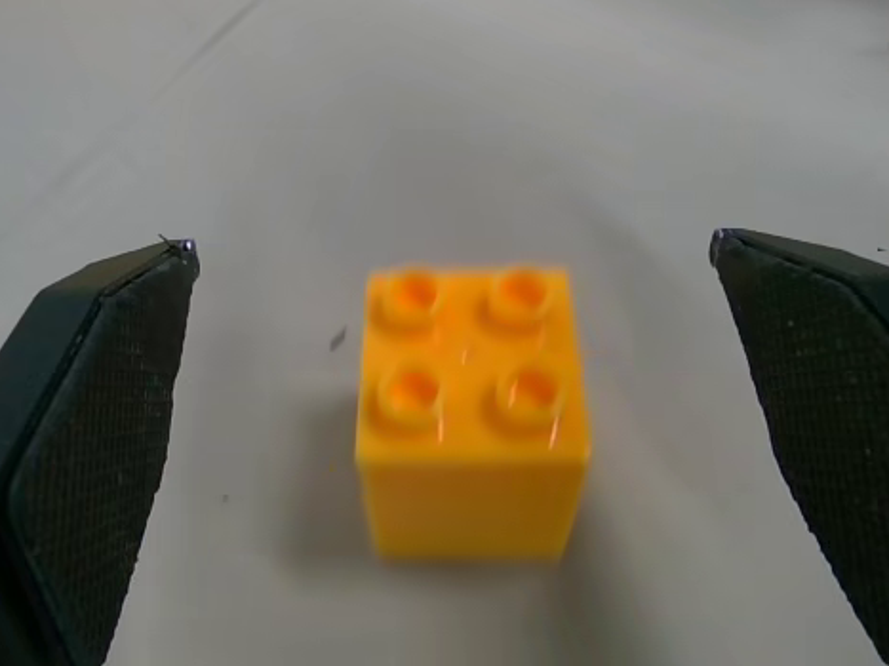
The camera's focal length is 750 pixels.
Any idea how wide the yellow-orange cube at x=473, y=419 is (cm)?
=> 3.1 centimeters
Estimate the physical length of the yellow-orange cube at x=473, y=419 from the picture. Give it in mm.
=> 46 millimeters
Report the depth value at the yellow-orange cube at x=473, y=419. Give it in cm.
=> 10.2 centimeters
